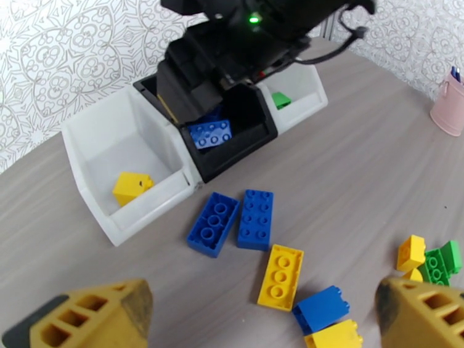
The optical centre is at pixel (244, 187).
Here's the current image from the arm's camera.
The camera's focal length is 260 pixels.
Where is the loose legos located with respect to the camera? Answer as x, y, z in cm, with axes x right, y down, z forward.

(-0.1, 4.7, 26.5)

